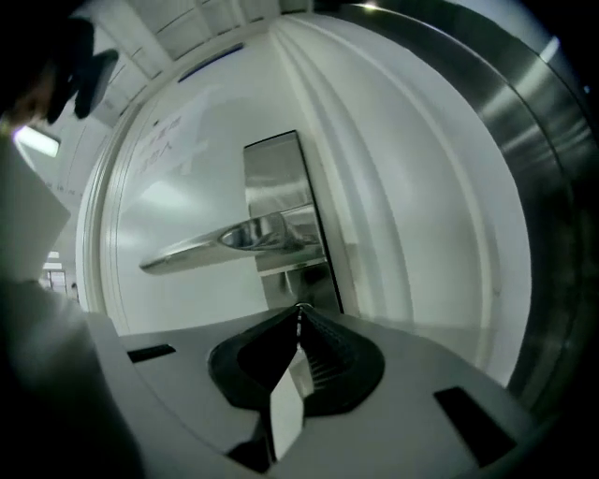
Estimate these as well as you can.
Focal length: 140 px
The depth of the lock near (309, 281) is 127 millimetres.
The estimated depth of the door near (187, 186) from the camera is 171 millimetres.
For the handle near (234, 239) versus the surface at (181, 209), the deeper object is the surface at (181, 209).
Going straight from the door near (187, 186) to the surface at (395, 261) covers 270 millimetres.
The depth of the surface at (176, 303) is 157 millimetres.
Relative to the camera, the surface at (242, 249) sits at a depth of 77 millimetres.
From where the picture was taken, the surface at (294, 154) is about 142 millimetres away.
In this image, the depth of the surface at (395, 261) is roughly 96 millimetres.
